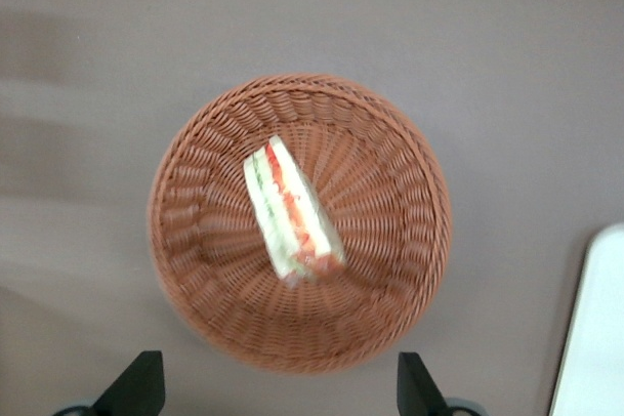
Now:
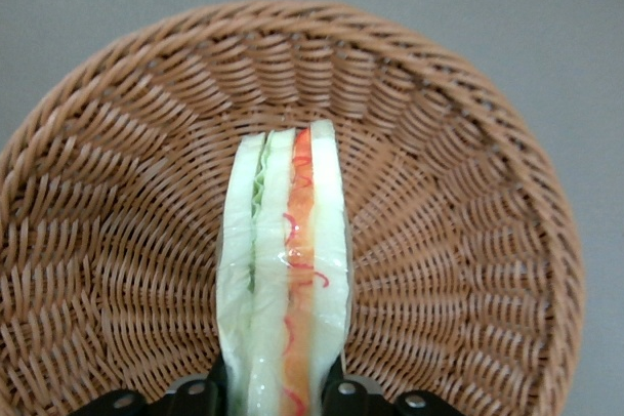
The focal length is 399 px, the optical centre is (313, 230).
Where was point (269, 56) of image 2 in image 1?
[240, 112]
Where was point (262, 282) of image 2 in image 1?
[274, 209]
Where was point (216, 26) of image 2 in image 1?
[212, 112]
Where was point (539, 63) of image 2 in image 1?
[379, 43]
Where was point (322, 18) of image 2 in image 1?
[254, 86]
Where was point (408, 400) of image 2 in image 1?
on the gripper
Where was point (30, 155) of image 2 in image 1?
[159, 203]
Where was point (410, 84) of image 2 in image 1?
[307, 94]
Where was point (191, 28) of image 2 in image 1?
[201, 117]
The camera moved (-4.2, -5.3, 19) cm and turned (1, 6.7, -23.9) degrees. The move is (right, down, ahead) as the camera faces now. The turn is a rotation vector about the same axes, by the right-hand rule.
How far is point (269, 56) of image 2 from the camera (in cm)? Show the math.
Same point in image 1: (240, 112)
Lens distortion: small
Without the rotation = (240, 112) rotated by (-1, -6.7, 23.9) degrees = (247, 88)
Shift in y = 88 − 56 = 32 px
Pixels from centre = 88 − 230 = -142 px
Depth = (focal length × move down − pixels from centre × move ahead) / shift = (399 × (-5.3) − (-142) × 19) / 32 = (-2114.7 − (-2698)) / 32 = 583.3 / 32 = 18.2 cm
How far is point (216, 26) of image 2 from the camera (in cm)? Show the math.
Same point in image 1: (212, 112)
Lens distortion: small
Without the rotation = (212, 112) rotated by (-1, -6.7, 23.9) degrees = (220, 75)
Shift in y = 75 − 26 = 49 px
Pixels from centre = 75 − 230 = -155 px
Depth = (focal length × move down − pixels from centre × move ahead) / shift = (399 × (-5.3) − (-155) × 19) / 49 = (-2114.7 − (-2945)) / 49 = 830.3 / 49 = 16.9 cm
